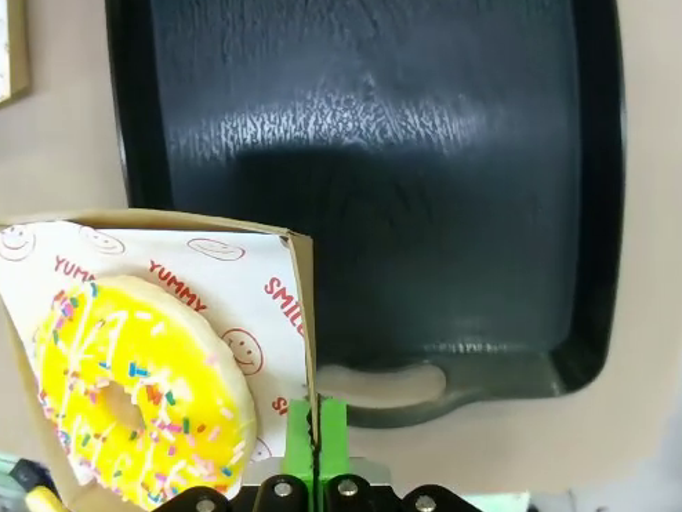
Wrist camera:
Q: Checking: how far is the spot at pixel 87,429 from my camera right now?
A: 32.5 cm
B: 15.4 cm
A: B
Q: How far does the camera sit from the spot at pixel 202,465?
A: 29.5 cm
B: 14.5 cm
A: B
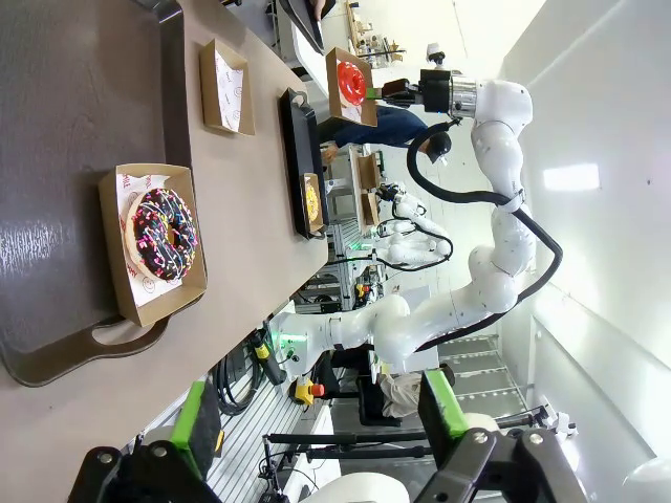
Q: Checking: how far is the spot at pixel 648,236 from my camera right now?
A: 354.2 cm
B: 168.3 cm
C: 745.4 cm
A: B
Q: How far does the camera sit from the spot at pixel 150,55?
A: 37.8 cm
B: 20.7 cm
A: A
